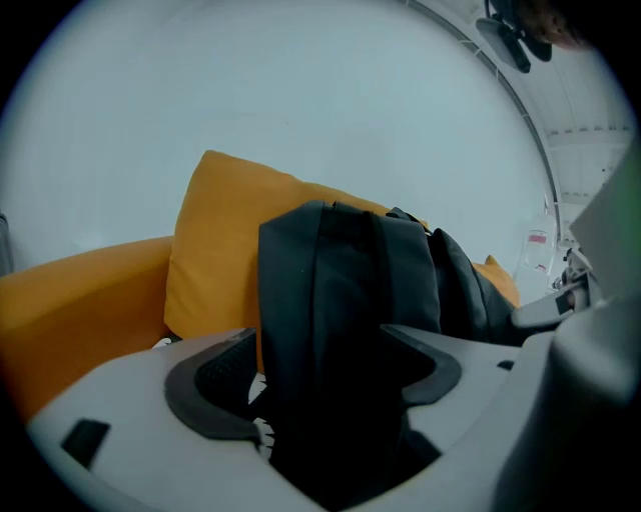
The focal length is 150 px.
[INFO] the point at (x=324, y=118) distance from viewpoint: 36.0 cm.
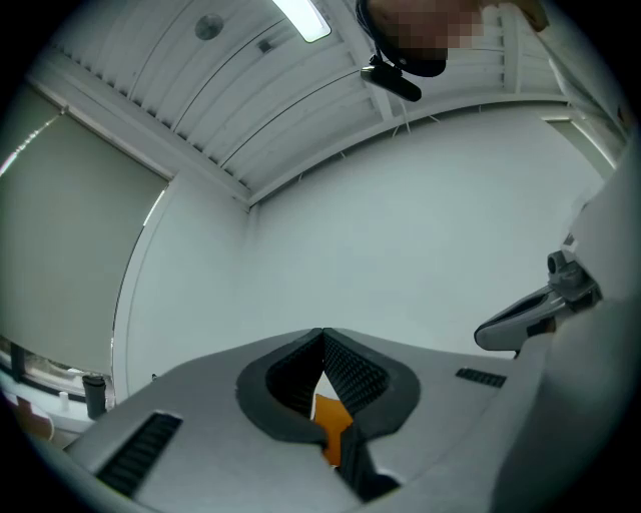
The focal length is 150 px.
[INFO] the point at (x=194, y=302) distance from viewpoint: 100.8 cm.
